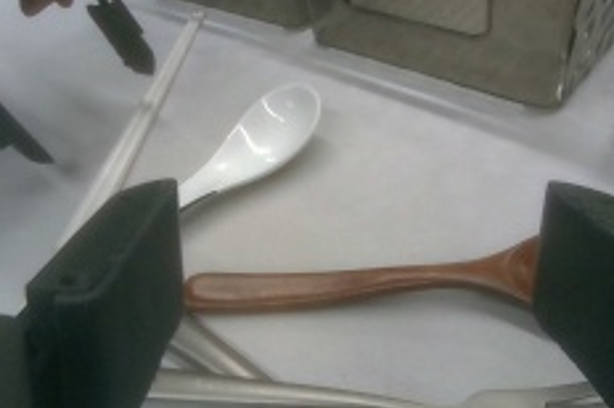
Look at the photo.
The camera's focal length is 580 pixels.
Give the depth of the brown spoon near (x=498, y=274) relative to the camera. Round it.

19 centimeters.

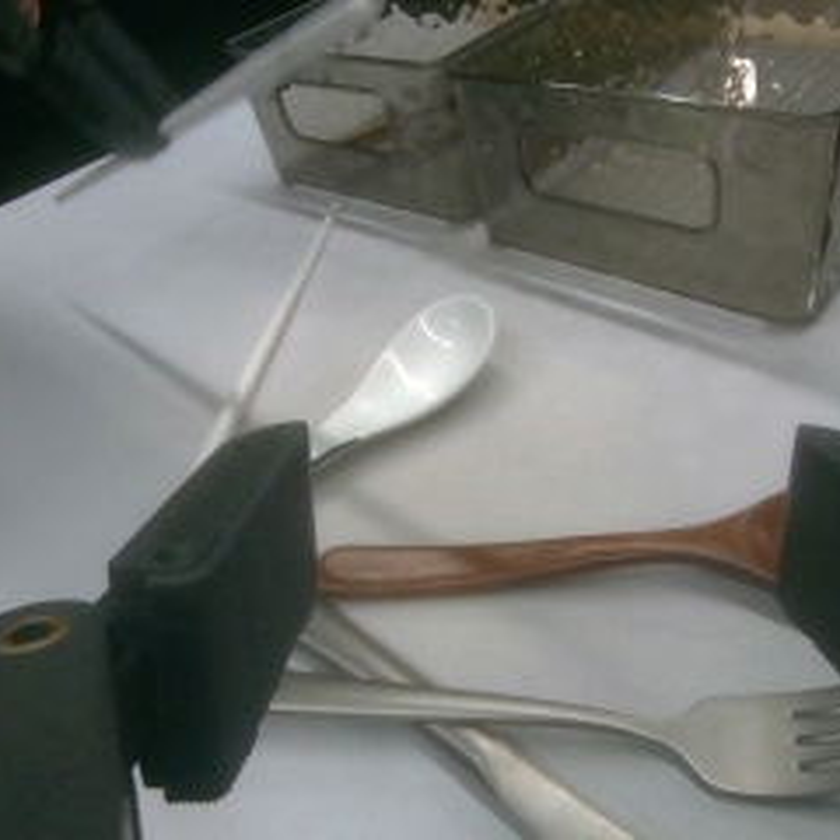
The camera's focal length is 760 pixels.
Give the depth of the brown spoon near (x=733, y=544) relative to the camera. Round it.

19 centimeters.

